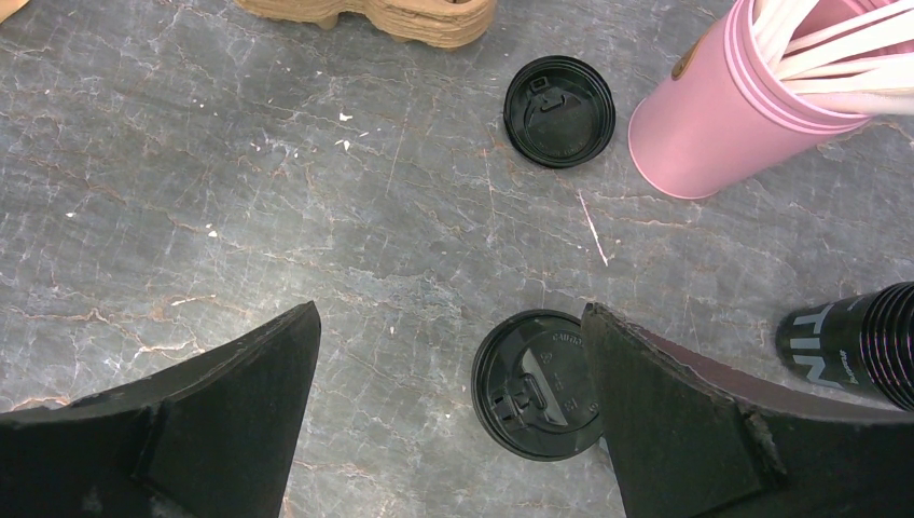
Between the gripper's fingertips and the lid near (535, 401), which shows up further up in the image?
the gripper's fingertips
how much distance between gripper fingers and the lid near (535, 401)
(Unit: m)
0.147
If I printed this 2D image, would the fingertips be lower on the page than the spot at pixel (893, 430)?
no
